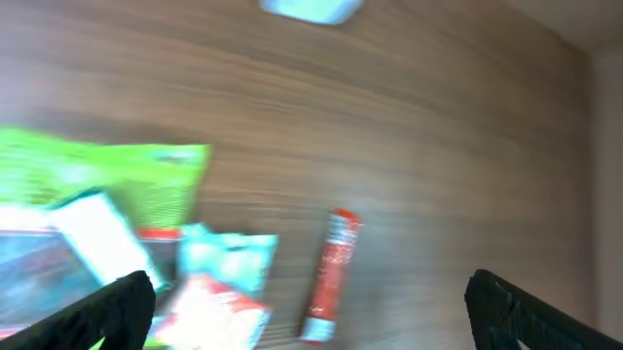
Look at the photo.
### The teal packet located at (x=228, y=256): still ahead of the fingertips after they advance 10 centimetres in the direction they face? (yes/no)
yes

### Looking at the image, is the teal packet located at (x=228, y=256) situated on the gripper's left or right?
left

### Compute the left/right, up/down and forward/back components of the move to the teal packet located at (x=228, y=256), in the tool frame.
left: 7.5 centimetres, down: 11.7 centimetres, forward: 15.1 centimetres

